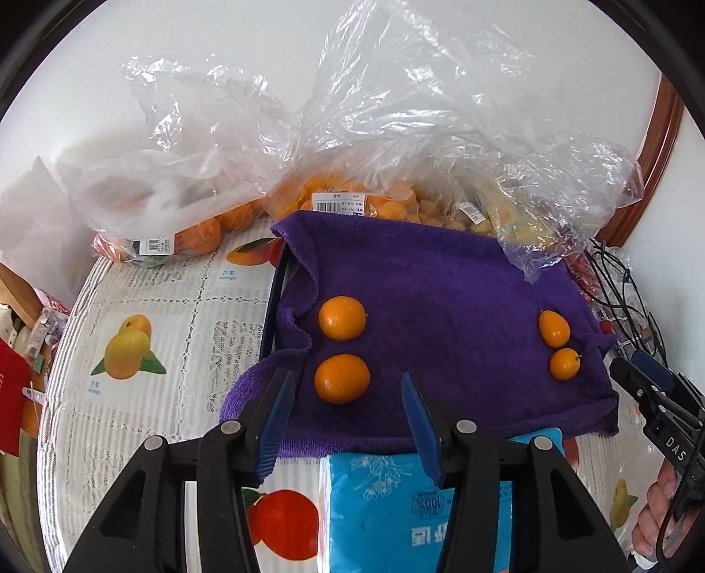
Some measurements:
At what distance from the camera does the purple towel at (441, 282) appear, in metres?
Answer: 0.259 m
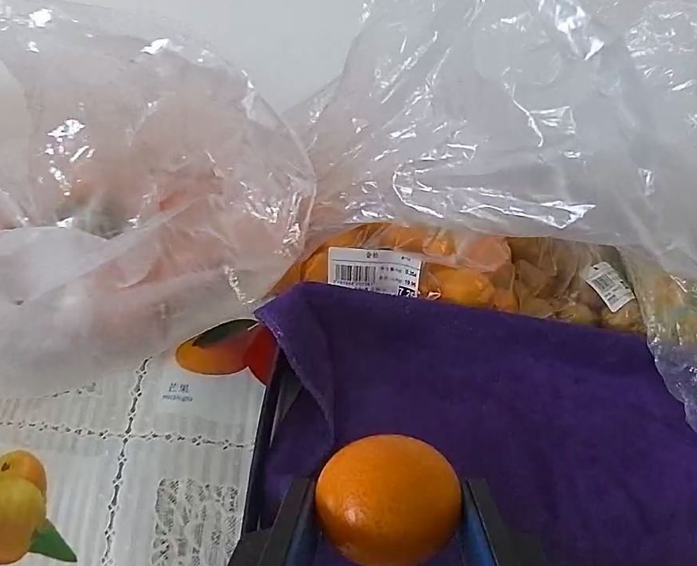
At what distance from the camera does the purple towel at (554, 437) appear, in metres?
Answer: 0.248 m
